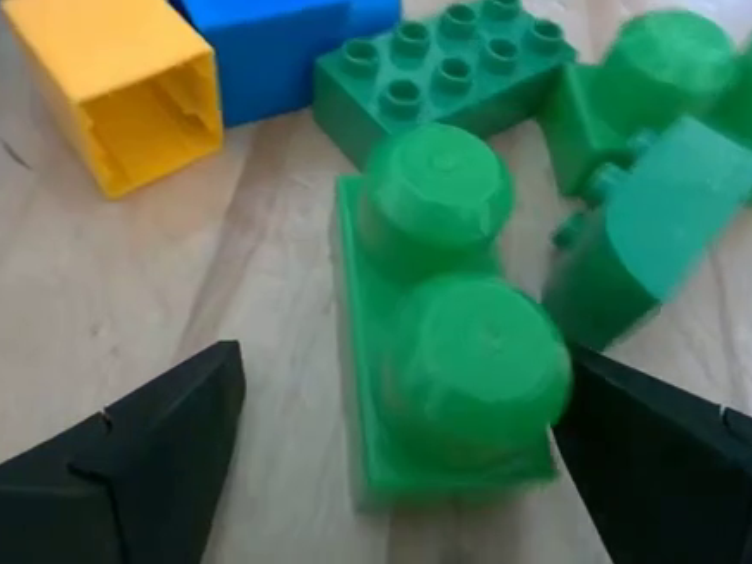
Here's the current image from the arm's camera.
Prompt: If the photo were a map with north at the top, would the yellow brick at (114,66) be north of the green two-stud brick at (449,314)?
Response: Yes.

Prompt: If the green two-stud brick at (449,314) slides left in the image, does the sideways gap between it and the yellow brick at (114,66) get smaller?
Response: Yes.

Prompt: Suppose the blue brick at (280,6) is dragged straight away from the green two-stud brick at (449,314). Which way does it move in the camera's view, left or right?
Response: Left.

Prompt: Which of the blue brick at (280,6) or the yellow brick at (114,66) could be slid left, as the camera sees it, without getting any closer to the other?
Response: The yellow brick.

